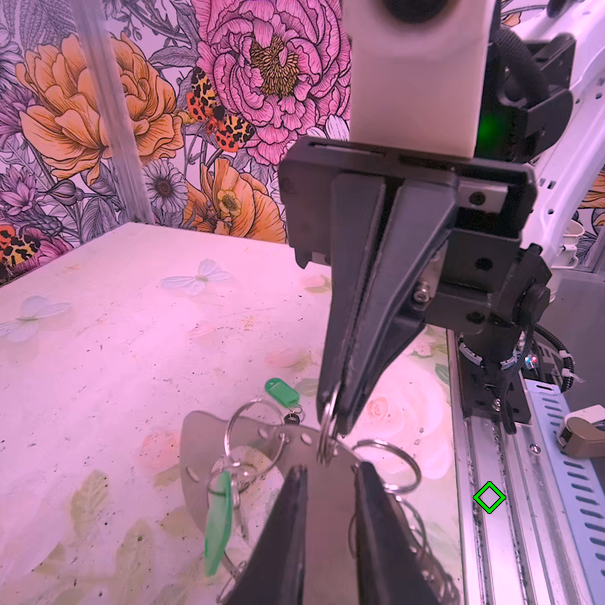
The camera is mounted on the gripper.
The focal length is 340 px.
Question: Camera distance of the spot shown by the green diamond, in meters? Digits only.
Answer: 0.309

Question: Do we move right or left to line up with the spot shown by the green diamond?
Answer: right

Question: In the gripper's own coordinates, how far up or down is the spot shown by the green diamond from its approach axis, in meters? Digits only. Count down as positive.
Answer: 0.208

